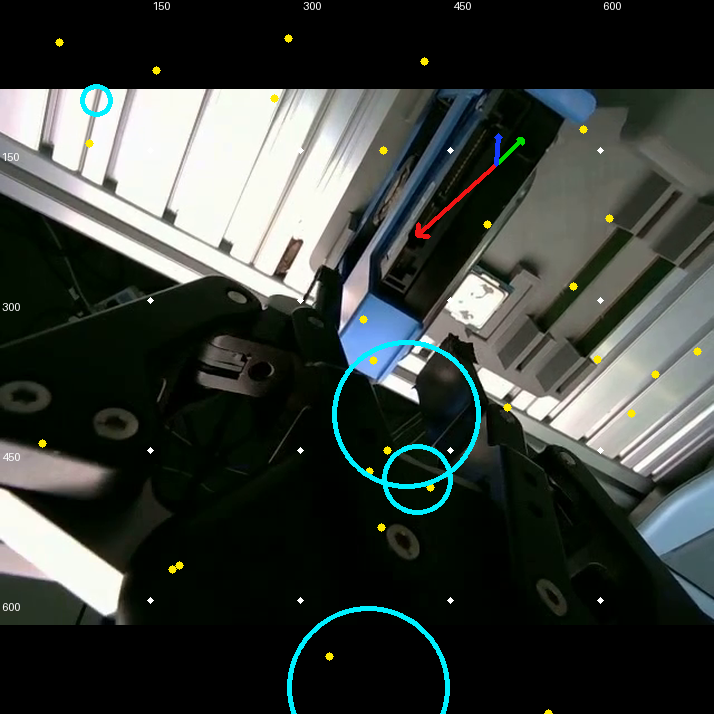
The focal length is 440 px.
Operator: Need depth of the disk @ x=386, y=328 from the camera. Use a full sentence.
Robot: From the lens, the disk @ x=386, y=328 is about 143 millimeters away.
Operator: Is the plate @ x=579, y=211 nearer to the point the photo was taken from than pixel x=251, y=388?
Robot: no
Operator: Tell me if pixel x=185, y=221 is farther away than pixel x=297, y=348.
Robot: yes
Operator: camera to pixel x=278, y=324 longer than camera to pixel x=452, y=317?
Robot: no
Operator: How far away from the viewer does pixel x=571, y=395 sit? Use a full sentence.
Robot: The camera is separated from pixel x=571, y=395 by 344 millimeters.
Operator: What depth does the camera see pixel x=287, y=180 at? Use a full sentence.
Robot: From the lens, pixel x=287, y=180 is about 272 millimeters away.
